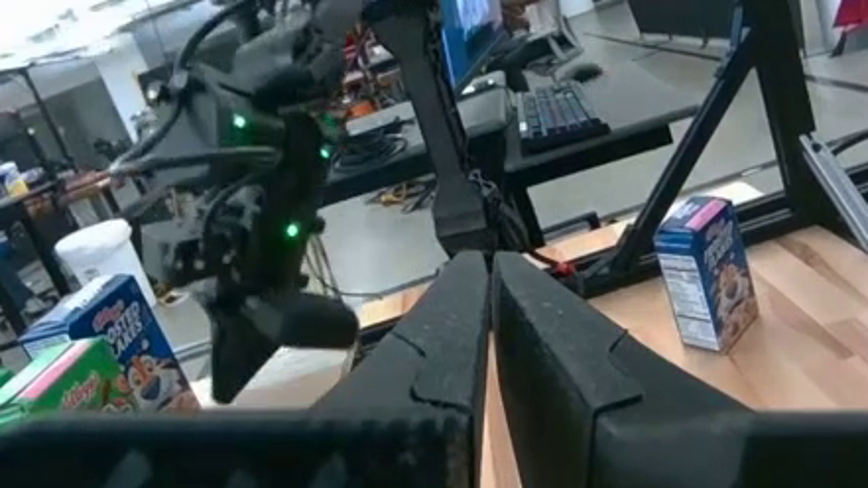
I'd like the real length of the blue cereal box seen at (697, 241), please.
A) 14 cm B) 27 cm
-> A
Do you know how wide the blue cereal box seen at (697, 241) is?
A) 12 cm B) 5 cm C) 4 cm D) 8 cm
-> D
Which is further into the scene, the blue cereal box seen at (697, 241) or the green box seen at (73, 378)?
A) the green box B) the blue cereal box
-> B
